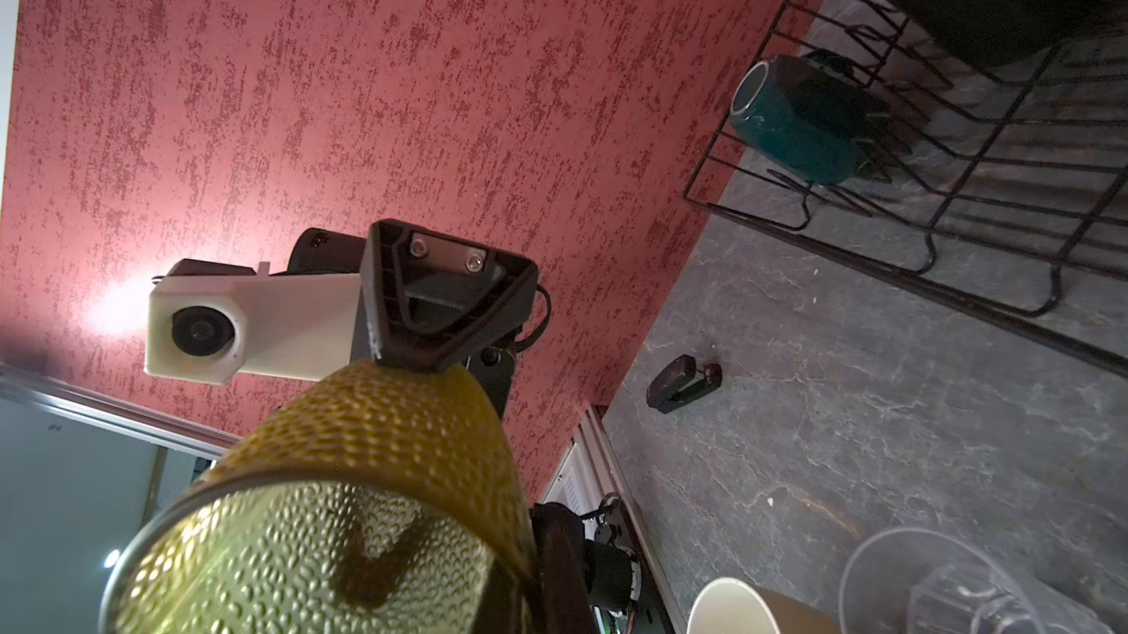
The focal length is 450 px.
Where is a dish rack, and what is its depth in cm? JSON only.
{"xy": [1004, 209], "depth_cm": 30.8}
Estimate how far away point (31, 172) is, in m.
0.626
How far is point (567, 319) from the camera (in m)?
0.766
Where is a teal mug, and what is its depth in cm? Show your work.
Position in the image: (800, 115)
Endpoints: (740, 82), (868, 155)
Apparent span = √((868 − 740)² + (155 − 82)²) = 147 px
Actual span ≈ 12.6 cm
Distance = focal length × actual span / apparent span = 450 × 12.6 / 147 = 38.6 cm
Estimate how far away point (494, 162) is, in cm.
67.4
